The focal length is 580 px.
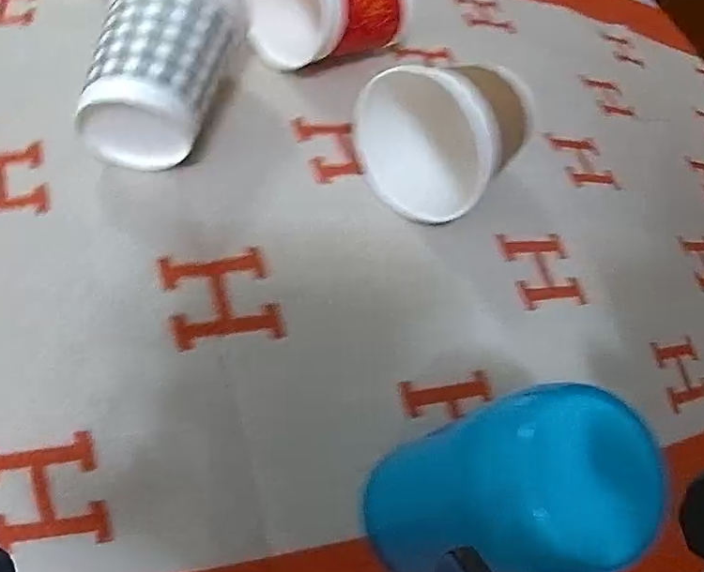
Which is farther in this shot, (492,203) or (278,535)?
(492,203)

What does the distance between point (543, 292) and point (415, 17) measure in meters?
0.217

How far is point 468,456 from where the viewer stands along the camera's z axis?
0.152m

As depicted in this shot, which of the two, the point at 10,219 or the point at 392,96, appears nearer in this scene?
the point at 10,219

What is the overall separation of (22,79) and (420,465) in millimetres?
274

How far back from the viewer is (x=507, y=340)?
274 mm

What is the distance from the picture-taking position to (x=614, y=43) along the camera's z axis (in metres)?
0.486

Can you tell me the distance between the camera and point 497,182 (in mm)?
323

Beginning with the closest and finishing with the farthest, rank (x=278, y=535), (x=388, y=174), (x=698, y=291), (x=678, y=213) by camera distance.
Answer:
(x=278, y=535)
(x=388, y=174)
(x=698, y=291)
(x=678, y=213)

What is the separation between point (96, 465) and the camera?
0.620 feet

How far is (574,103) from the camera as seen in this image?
398mm

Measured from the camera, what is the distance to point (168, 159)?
249mm

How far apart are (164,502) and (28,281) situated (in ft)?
0.356

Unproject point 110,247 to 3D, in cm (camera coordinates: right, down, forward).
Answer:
(-10.2, -1.9, 23.2)

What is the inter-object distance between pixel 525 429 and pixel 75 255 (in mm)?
188

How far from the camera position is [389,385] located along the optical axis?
242 millimetres

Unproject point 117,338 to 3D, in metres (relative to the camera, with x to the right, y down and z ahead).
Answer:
(-0.092, 0.019, 0.214)
